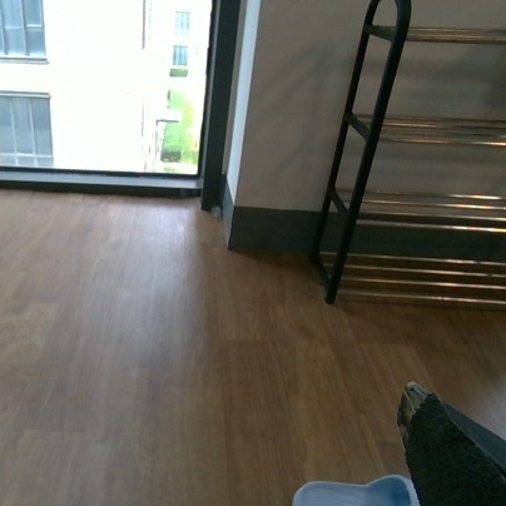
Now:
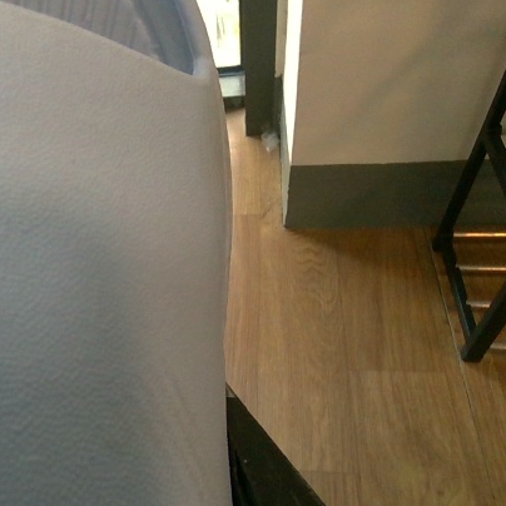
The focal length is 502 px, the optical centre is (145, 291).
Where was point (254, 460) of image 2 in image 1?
on the gripper
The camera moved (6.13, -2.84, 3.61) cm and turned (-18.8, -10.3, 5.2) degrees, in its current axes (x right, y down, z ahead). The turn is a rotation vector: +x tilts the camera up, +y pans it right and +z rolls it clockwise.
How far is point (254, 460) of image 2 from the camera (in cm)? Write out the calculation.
In image 1: it moves with the camera, so can't triangulate
Depth ≈ 7.2 cm
